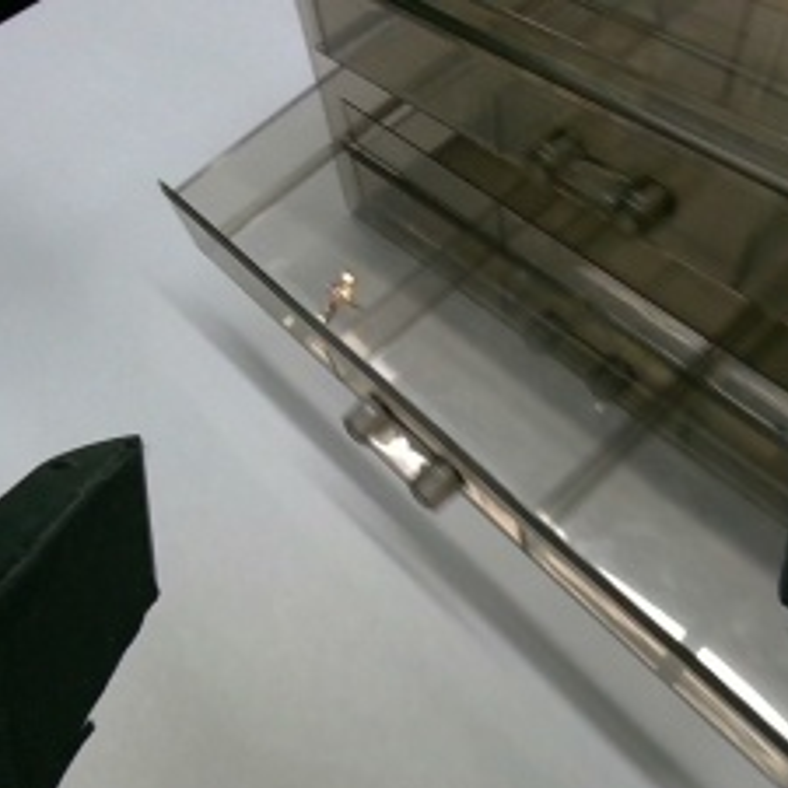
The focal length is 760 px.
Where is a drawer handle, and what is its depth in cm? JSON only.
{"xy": [632, 201], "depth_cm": 16.3}
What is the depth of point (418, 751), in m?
0.197
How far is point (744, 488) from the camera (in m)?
0.220
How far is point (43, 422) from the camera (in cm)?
27.1
